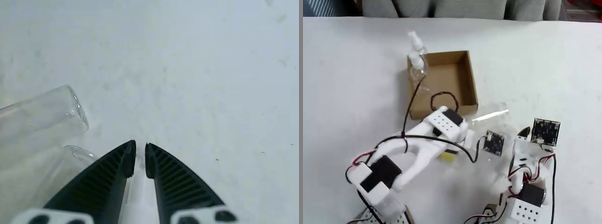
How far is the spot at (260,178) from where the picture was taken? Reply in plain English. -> 206 millimeters or so.
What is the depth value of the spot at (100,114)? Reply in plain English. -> Its depth is about 224 millimeters.
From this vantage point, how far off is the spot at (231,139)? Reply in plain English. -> Close to 225 millimeters.
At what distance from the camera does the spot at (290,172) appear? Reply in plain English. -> Roughly 213 millimeters.
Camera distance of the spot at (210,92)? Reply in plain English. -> 259 millimeters, roughly.
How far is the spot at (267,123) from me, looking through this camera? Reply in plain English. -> 242 millimeters.
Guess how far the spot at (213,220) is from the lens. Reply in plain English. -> Roughly 74 millimeters.
